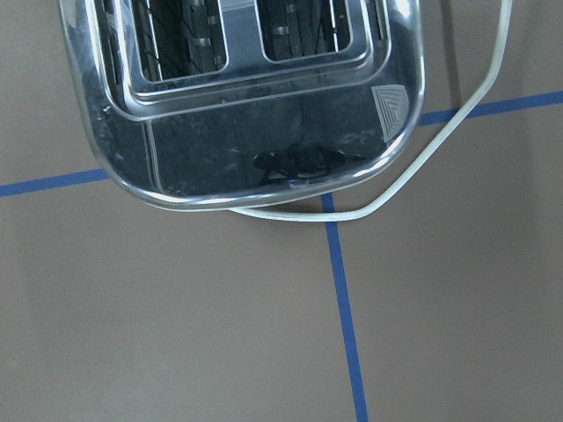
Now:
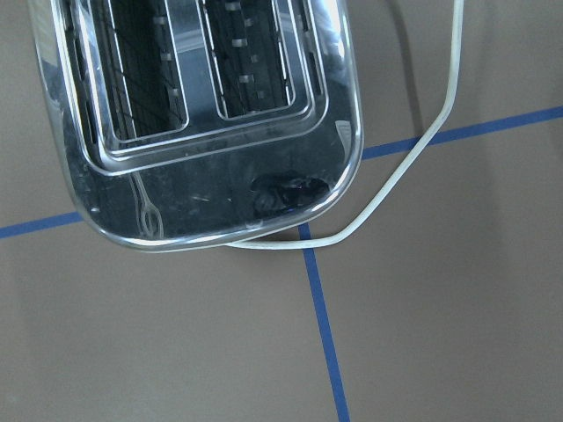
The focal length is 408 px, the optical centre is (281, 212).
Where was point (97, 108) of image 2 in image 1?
[123, 44]
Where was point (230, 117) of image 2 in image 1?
[275, 60]
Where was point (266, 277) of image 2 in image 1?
[284, 250]
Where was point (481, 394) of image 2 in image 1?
[503, 381]
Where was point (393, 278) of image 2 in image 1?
[419, 257]
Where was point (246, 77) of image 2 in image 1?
[281, 29]
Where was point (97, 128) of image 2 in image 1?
[122, 67]
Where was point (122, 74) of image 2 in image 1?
[149, 10]
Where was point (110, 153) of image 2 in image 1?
[136, 95]
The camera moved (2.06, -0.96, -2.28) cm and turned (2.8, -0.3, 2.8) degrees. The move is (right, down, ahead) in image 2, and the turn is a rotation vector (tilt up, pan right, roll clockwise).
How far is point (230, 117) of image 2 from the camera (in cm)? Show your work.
In image 1: (275, 60)
Lens distortion: small
With the camera's turn undone = (275, 60) rotated by (-2.8, 0.3, -2.8) degrees = (270, 83)
Parallax in x = 270 − 230 = 40 px
Pixels from centre = 270 − 281 = -11 px
Depth = (focal length × move right − pixels from centre × move ahead) / parallax = (408 × 2.06 − (-11) × (-2.28)) / 40 = (840.48 − 25.08) / 40 = 815.4 / 40 = 20.4 cm
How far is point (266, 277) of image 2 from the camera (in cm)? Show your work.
In image 1: (284, 250)
Lens distortion: small
With the camera's turn undone = (284, 250) rotated by (-2.8, 0.3, -2.8) degrees = (289, 270)
Parallax in x = 289 − 266 = 23 px
Pixels from centre = 289 − 281 = 8 px
Depth = (focal length × move right − pixels from centre × move ahead) / parallax = (408 × 2.06 − 8 × (-2.28)) / 23 = (840.48 − (-18.24)) / 23 = 858.72 / 23 = 37.3 cm
